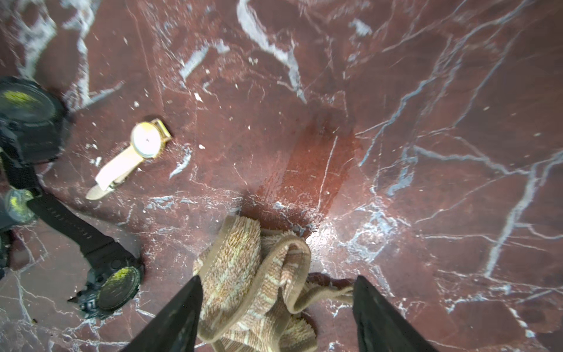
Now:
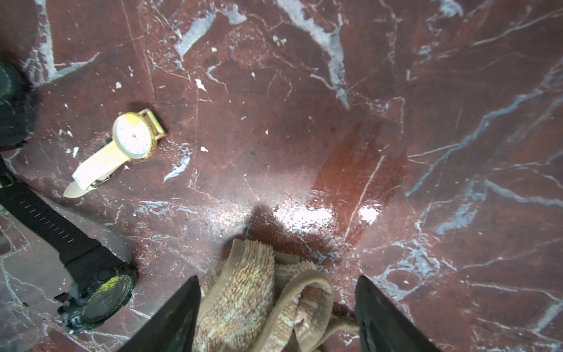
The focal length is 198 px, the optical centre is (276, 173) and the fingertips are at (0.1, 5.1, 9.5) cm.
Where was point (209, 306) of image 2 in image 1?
[207, 271]
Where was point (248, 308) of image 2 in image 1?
[239, 267]
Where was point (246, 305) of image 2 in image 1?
[237, 265]
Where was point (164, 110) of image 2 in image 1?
[171, 119]
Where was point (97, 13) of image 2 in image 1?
[123, 54]
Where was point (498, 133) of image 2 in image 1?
[414, 109]
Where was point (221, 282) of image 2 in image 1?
[216, 245]
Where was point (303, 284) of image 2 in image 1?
[283, 244]
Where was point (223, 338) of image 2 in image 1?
[220, 304]
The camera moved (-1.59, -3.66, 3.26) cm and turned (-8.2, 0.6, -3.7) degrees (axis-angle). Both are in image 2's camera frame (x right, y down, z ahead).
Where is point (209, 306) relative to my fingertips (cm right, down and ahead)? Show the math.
Same point in image 1: (207, 271)
Lens distortion: small
Without the rotation = (207, 271) rotated by (8.2, -0.6, 3.7) degrees = (204, 234)
Parallax in y = 234 - 306 = -72 px
Pixels from centre = 234 - 173 = 61 px
Depth = (focal length * move down - pixels from centre * move ahead) / parallax = (198 * (-3.66) - 61 * 3.26) / (-72) = (-724.68 - 198.86) / (-72) = -923.54 / (-72) = 12.8 cm
Right of the camera ≈ -4.3 cm
Down from the camera ≈ 8.1 cm
Offset = (right, down, depth) - fingertips = (-4.3, 8.1, 12.8) - (0.1, 5.1, 9.5) = (-4.4, 3.0, 3.3) cm
Is that point where the fingertips would close? no
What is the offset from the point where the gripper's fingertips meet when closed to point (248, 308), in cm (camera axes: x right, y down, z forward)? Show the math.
Same point in image 1: (239, 267)
Lens distortion: small
Without the rotation = (239, 267) rotated by (8.2, -0.6, 3.7) degrees = (234, 232)
Parallax in y = 232 - 308 = -76 px
Pixels from centre = 232 - 173 = 59 px
Depth = (focal length * move down - pixels from centre * move ahead) / parallax = (198 * (-3.66) - 59 * 3.26) / (-76) = (-724.68 - 192.34) / (-76) = -917.02 / (-76) = 12.1 cm
Right of the camera ≈ -1.7 cm
Down from the camera ≈ 7.7 cm
Offset = (right, down, depth) - fingertips = (-1.7, 7.7, 12.1) - (0.1, 5.1, 9.5) = (-1.8, 2.6, 2.6) cm
Is that point where the fingertips would close? no
